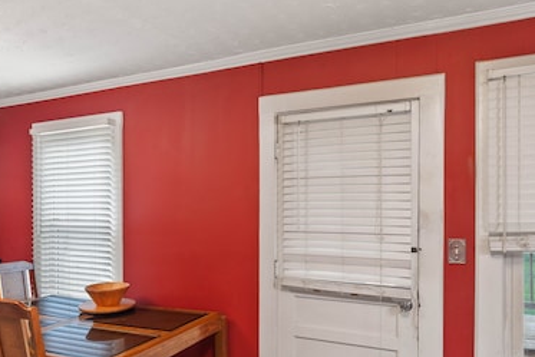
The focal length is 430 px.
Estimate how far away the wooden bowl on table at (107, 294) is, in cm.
288.1
